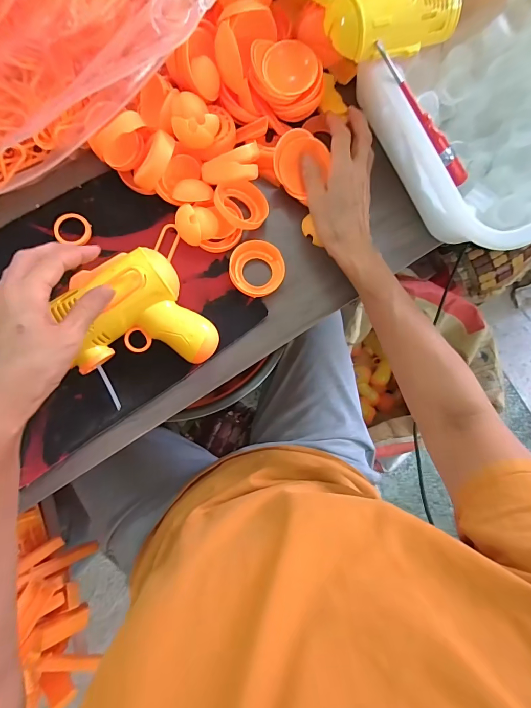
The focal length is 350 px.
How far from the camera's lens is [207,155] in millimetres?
356

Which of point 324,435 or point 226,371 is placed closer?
point 226,371

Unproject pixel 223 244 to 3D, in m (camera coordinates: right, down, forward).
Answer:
(-0.044, -0.117, 0.371)

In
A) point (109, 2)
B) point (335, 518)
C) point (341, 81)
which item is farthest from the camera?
point (341, 81)

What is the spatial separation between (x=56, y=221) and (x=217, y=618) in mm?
375

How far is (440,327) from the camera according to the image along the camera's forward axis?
2.386 feet

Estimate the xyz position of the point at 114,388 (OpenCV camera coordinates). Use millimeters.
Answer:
(-147, 34, 338)

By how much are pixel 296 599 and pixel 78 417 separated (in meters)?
0.257

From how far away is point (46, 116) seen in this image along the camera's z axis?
0.298 metres

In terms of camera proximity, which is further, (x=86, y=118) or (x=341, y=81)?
(x=341, y=81)

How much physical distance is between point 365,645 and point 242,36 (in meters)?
0.481

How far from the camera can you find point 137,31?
288 millimetres

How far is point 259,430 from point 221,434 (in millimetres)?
65

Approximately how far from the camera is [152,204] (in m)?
0.386

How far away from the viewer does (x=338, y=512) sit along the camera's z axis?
0.833 ft

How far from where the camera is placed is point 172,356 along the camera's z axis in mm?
344

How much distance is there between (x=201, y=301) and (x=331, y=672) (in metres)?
0.301

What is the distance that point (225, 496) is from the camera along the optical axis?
1.170 ft

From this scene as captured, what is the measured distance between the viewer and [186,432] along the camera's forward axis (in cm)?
56.5

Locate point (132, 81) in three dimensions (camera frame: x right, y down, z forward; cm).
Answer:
(-12.7, -25.9, 33.0)

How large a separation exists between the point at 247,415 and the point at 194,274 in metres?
0.283

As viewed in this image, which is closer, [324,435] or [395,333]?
[395,333]

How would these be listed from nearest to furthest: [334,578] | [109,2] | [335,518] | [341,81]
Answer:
[334,578] → [335,518] → [109,2] → [341,81]
